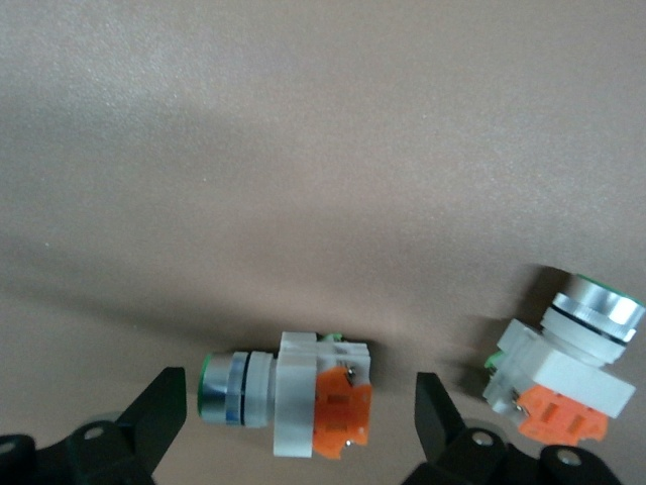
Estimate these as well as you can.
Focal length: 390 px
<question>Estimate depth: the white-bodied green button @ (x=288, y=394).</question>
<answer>Roughly 133 millimeters</answer>
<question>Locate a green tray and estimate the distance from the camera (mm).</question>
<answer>This photo doesn't show any green tray.</answer>
